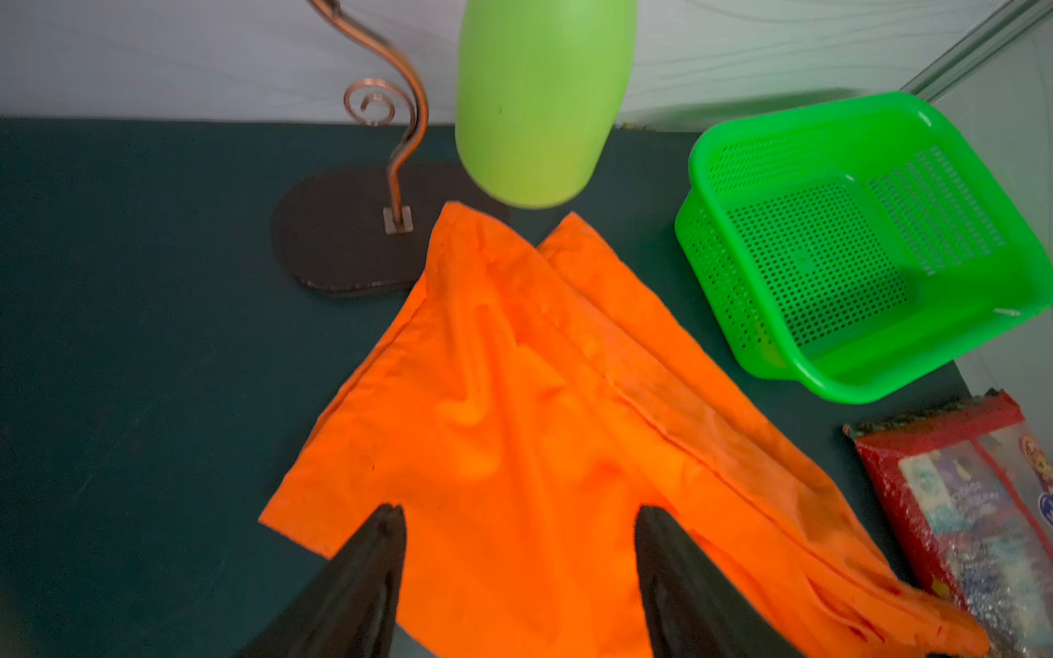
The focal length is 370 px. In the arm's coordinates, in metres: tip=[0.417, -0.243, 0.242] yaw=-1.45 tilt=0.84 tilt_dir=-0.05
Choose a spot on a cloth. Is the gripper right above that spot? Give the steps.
Cloth: at (535, 407)
Where the gripper would land: (472, 486)
Gap right in the image ≈ 0.054 m
Gap up in the image ≈ 0.060 m
Image right, in the arm's axes = (cos(yaw), sin(yaw)) = (cos(-1.45), sin(-1.45)) = (0.121, -0.993)
Image up, in the arm's axes = (-sin(yaw), cos(yaw)) = (0.993, 0.121)
Move = gap right * image right + gap up * image up = 0.054 * (0.121, -0.993) + 0.060 * (0.993, 0.121) = (0.066, -0.046) m
Goal = tip + move = (0.417, -0.243) + (0.066, -0.046) = (0.483, -0.289) m
Distance to move = sqrt(0.066^2 + (-0.046)^2) = 0.080 m
Lined up (within 0.02 m)? 0.080 >= 0.02, so no
